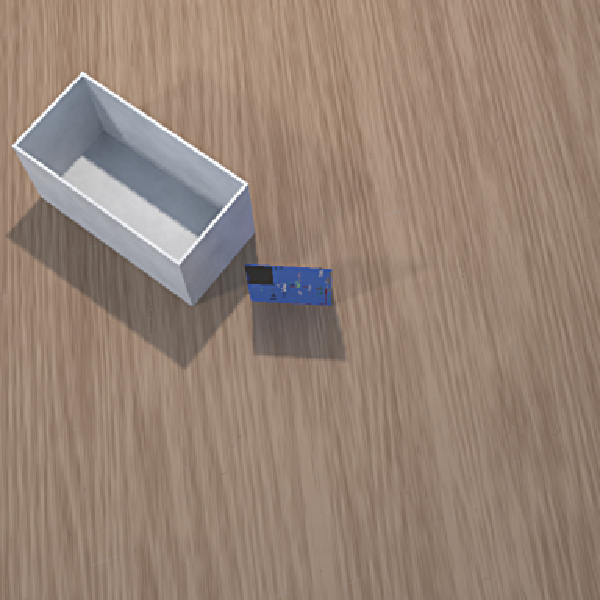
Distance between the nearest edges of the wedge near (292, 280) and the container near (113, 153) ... 32 mm
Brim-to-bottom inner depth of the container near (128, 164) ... 106 mm
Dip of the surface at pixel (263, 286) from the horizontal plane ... 90°
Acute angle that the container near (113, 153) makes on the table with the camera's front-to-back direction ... 51°
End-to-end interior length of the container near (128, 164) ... 203 mm
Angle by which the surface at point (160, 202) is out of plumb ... 90°
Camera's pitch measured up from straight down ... 21°
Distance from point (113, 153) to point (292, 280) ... 267 mm
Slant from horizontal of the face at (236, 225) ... 90°
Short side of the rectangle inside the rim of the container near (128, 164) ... 97 mm
